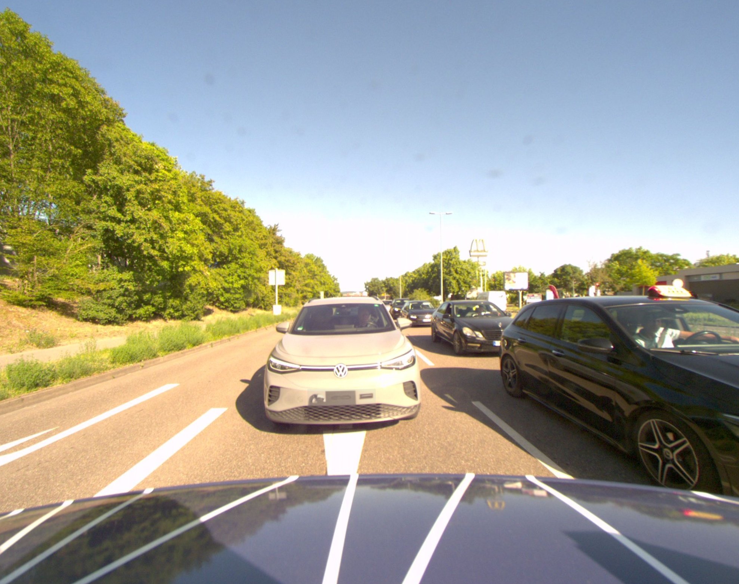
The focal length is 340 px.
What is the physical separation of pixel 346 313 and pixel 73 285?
46.5ft

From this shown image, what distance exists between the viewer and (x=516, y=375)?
5.28 m

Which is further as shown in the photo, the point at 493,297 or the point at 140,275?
the point at 493,297

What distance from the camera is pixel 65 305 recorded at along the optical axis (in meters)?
14.7

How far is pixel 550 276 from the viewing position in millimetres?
65720

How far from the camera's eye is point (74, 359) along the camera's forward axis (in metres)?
7.98

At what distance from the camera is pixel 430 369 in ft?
26.7

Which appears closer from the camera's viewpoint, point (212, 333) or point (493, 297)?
point (212, 333)

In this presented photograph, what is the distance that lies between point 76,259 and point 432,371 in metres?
17.8

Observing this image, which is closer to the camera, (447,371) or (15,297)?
(447,371)

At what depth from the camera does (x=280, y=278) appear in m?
27.6

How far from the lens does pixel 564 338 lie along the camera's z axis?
4856 mm

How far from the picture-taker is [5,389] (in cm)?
529

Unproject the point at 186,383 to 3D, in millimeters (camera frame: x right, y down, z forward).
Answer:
(-4016, 2001, 7242)

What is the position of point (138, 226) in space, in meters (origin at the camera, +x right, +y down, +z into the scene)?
(-9.53, -2.70, 13.75)

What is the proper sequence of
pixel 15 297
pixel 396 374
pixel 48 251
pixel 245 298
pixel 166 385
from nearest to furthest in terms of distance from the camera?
pixel 396 374 < pixel 166 385 < pixel 15 297 < pixel 48 251 < pixel 245 298

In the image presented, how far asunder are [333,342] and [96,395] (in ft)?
17.6

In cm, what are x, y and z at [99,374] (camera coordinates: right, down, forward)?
(-578, 176, 701)

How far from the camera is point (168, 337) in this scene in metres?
10.1

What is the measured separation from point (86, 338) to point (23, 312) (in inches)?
103

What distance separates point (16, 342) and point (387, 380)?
12449 mm

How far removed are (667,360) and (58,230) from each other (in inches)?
905

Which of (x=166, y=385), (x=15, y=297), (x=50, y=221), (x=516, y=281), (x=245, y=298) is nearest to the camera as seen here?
(x=166, y=385)
